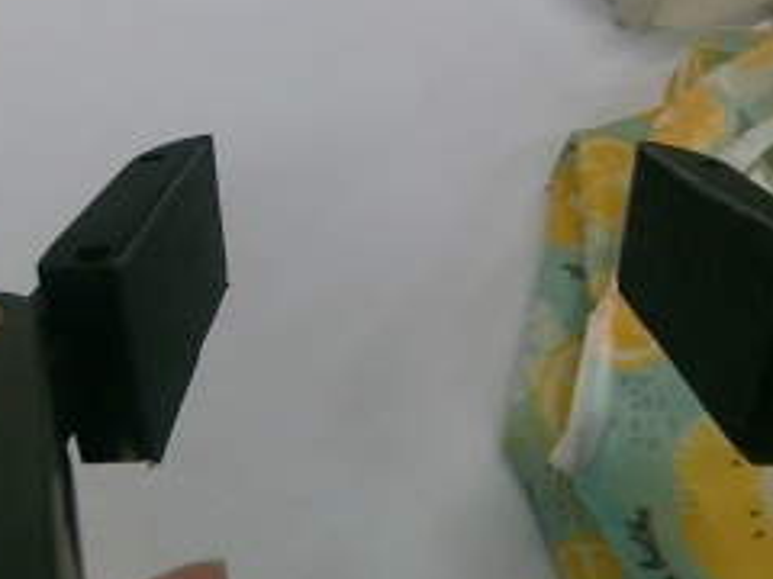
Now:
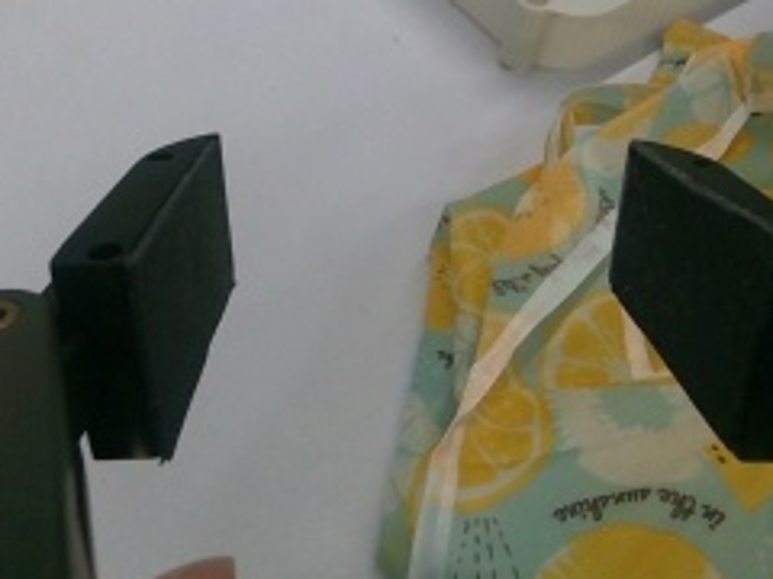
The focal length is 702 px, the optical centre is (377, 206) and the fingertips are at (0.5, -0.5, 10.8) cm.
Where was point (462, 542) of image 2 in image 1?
[620, 392]
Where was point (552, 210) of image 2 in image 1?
[692, 125]
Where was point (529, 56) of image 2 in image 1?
[645, 14]
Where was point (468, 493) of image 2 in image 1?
[624, 354]
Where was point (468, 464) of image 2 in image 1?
[619, 333]
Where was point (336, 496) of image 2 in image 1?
[463, 388]
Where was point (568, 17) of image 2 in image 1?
out of view
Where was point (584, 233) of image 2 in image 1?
[724, 146]
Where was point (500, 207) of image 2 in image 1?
[624, 137]
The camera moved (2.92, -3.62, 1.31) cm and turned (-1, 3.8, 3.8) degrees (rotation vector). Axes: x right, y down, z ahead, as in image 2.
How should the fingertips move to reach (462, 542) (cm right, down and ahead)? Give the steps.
Match in image 1: (620, 392)
Lens distortion: small
Without the rotation = (620, 392) rotated by (1, -3.8, -3.8) degrees = (579, 361)
Parallax in y = 361 - 542 = -181 px
Pixels from centre = 361 - 206 = 155 px
Depth = (focal length × move down - pixels from centre × move ahead) / parallax = (702 × (-3.62) - 155 × 1.31) / (-181) = (-2541.24 - 203.05) / (-181) = -2744.29 / (-181) = 15.2 cm
Right of the camera = (x - centre x) × depth / focal length = (462 - 377) × 15.2 / 702 = 1.8 cm
Down from the camera = (y - centre y) × depth / focal length = (542 - 206) × 15.2 / 702 = 7.3 cm
Offset = (right, down, depth) - fingertips = (1.8, 7.3, 15.2) - (0.5, -0.5, 10.8) = (1.3, 7.8, 4.4) cm
If I closed now, would that point be between the fingertips? no
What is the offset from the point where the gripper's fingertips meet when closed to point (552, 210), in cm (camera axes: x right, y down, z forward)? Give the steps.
Match in image 1: (692, 125)
Lens distortion: small
Without the rotation = (692, 125) rotated by (1, -3.8, -3.8) degrees = (632, 96)
Parallax in y = 96 - 210 = -114 px
Pixels from centre = 96 - 206 = -110 px
Depth = (focal length × move down - pixels from centre × move ahead) / parallax = (702 × (-3.62) - (-110) × 1.31) / (-114) = (-2541.24 - (-144.1)) / (-114) = -2397.14 / (-114) = 21.0 cm
Right of the camera = (x - centre x) × depth / focal length = (552 - 377) × 21.0 / 702 = 5.2 cm
Down from the camera = (y - centre y) × depth / focal length = (210 - 206) × 21.0 / 702 = 0.1 cm
Offset = (right, down, depth) - fingertips = (5.2, 0.1, 21.0) - (0.5, -0.5, 10.8) = (4.7, 0.6, 10.2) cm
If I closed now, would that point be between the fingertips? no
